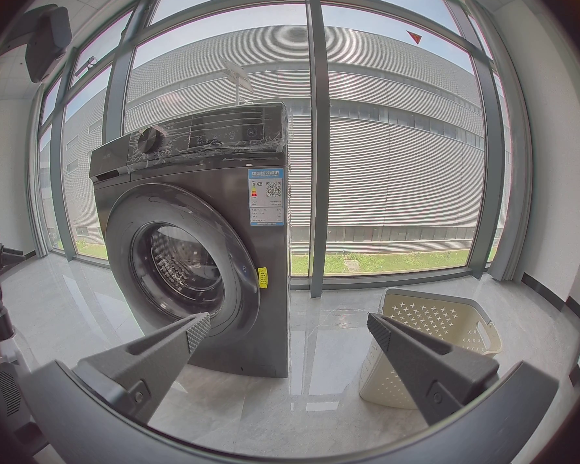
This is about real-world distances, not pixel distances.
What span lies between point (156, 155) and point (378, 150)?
3.221 feet

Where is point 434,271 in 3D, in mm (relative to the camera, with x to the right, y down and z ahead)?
(1177, 319, 1110)

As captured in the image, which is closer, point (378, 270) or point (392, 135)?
point (392, 135)

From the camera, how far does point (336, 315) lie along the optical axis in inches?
33.15

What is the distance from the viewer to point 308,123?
838 millimetres

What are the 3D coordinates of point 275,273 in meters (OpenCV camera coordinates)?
(-0.032, 0.090, 0.360)

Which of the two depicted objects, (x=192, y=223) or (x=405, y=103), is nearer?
(x=192, y=223)

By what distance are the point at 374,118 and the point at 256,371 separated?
126.8cm

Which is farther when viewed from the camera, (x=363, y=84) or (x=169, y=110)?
(x=169, y=110)

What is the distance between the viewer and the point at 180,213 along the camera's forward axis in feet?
1.074

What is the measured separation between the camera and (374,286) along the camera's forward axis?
1.062m

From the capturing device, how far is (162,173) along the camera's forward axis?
293 millimetres

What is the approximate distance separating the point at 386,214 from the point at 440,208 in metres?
0.453

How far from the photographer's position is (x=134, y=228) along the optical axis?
0.344 m

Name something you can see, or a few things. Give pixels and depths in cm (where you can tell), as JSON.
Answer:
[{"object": "cream perforated laundry basket", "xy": [428, 328], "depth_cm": 46.8}, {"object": "machine", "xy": [192, 240]}, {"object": "white wall", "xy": [557, 176]}]

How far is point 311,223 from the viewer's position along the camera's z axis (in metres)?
0.933

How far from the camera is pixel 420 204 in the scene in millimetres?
920

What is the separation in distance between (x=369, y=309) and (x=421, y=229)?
2.116ft
